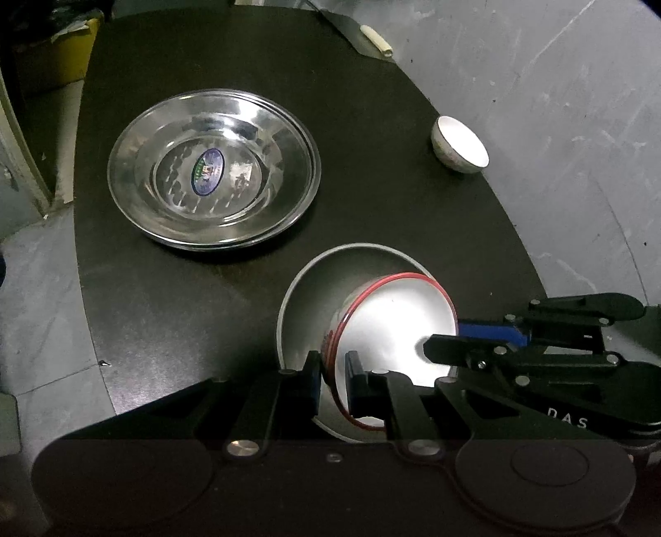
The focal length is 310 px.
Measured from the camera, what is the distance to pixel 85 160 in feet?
0.607

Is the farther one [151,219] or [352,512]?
[151,219]

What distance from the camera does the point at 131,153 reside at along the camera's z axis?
0.180 meters

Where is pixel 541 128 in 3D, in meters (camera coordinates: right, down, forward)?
(0.262, -0.195, 0.289)

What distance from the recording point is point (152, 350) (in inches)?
6.66

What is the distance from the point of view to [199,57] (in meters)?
0.273

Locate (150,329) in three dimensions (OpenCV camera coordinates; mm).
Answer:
(-119, 31, 173)

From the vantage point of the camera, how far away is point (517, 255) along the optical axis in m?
0.355

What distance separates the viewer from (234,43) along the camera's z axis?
0.302 meters

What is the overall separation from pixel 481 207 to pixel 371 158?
0.161 m

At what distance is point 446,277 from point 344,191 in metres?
0.126

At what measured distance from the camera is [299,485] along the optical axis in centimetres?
4.8

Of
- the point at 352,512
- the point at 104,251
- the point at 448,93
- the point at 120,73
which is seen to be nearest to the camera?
the point at 352,512

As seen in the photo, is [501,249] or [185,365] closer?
[185,365]

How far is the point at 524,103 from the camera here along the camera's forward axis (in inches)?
11.58

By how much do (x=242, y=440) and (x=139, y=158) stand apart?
0.221 metres

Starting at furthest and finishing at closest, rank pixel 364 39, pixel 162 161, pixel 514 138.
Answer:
pixel 364 39, pixel 514 138, pixel 162 161

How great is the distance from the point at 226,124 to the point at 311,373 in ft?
0.724

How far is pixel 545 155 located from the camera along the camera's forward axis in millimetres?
300

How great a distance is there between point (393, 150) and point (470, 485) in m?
0.340

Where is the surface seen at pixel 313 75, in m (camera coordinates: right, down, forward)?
(-0.027, -0.261, 0.327)

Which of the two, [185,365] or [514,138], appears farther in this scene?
[514,138]

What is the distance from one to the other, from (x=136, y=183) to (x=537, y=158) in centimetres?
43.5
